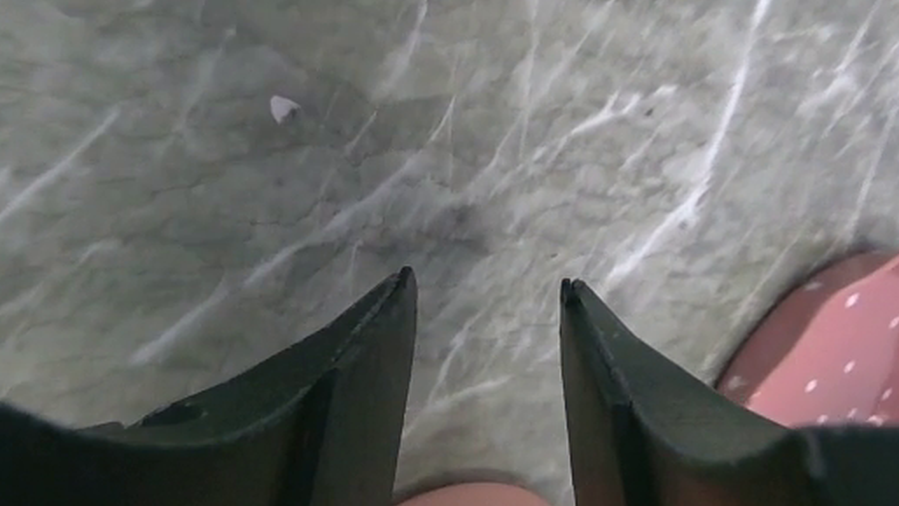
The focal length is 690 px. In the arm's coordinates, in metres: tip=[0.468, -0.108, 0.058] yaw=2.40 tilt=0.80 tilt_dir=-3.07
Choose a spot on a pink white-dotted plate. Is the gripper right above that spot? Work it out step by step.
Pink white-dotted plate: pixel (859, 345)
Going straight down, the gripper lands at: (400, 232)
Offset right in the picture ≈ 0.232 m
Offset up in the picture ≈ -0.104 m
Picture right, in the arm's axes = (cos(yaw), sin(yaw)) = (cos(2.40), sin(2.40)) = (-0.737, 0.675)
Picture up, in the arm's axes = (-sin(yaw), cos(yaw)) = (-0.675, -0.737)
Move = offset right × picture right + offset up × picture up = 0.232 × (-0.737, 0.675) + (-0.104) × (-0.675, -0.737) = (-0.101, 0.233) m
Goal = tip + move = (0.468, -0.108) + (-0.101, 0.233) = (0.367, 0.125) m
Distance to move = √((-0.101)² + 0.233²) = 0.254 m
Lined up (within 0.02 m)? 0.254 ≥ 0.02, so no
